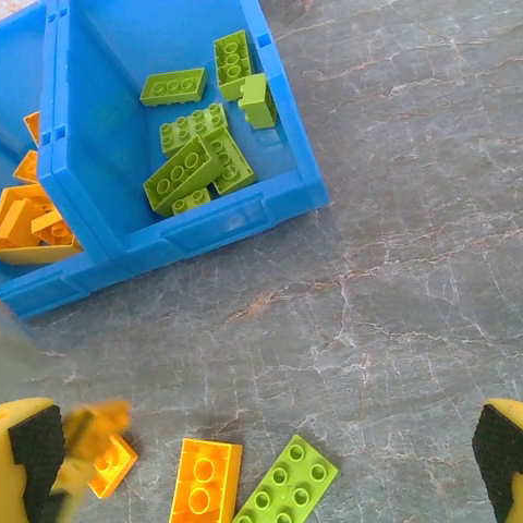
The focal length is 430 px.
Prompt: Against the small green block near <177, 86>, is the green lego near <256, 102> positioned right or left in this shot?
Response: right

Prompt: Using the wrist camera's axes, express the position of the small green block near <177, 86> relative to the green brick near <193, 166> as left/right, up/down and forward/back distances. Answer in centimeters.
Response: 2.9 to the left, 9.2 up, 7.5 forward

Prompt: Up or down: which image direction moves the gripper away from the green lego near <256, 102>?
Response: down

